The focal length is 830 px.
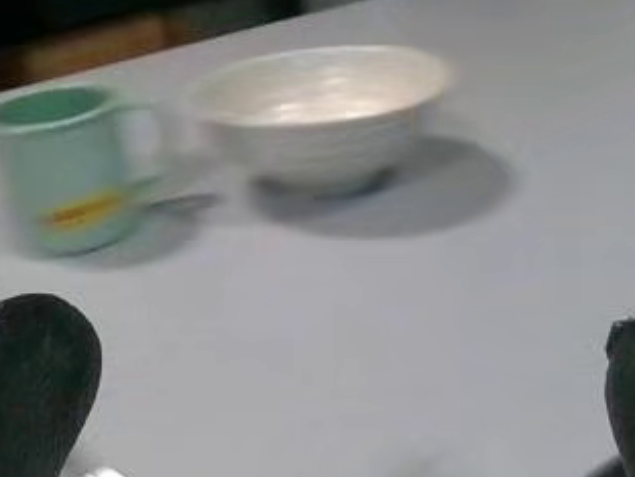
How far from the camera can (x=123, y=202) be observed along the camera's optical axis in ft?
1.482

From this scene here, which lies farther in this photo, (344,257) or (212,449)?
(344,257)

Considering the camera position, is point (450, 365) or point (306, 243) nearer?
point (450, 365)

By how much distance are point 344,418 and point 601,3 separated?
2.350ft

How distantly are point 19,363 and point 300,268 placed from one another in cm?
33.9

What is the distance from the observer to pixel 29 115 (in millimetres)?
468

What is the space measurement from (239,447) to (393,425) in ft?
0.190

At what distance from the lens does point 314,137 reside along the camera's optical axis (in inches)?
17.01

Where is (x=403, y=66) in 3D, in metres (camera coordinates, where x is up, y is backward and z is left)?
(0.109, -0.536, -0.054)

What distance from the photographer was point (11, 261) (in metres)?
0.444

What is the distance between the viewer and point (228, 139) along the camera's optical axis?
17.78 inches

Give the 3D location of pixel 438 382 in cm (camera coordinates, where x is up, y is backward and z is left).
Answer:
(-5.8, -32.8, -4.8)

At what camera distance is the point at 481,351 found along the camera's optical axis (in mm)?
344

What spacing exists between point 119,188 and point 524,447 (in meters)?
0.259

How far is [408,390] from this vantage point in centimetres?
32.5

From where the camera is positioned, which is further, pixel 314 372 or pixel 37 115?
pixel 37 115

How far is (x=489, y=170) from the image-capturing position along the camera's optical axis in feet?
1.661

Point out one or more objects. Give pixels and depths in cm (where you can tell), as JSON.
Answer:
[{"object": "white bowl", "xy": [322, 111]}, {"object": "mug", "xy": [60, 164], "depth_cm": 42.1}]
